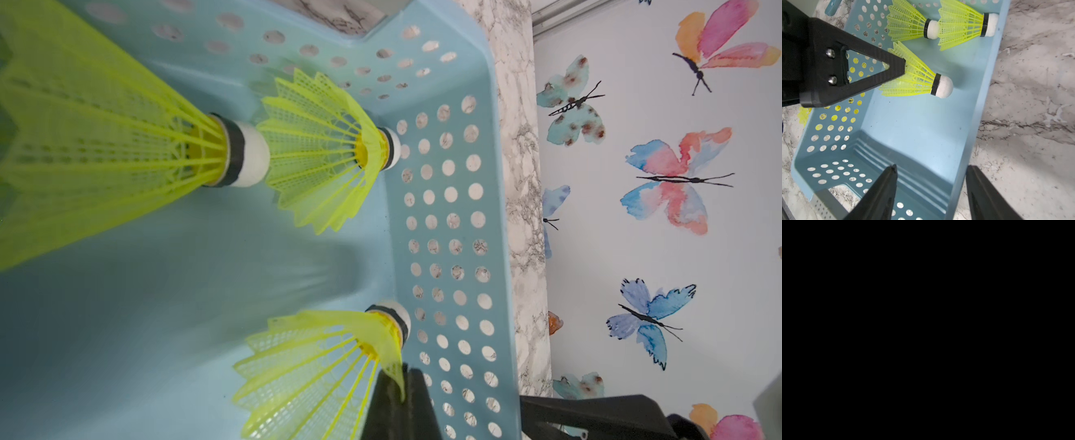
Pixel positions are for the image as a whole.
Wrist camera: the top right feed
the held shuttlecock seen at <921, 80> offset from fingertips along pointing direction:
3.2 inches
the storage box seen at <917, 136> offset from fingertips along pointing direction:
3.7 inches
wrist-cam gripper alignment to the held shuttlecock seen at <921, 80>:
Left by 0.3 inches and up by 1.4 inches
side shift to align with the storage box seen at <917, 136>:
Left by 0.7 inches
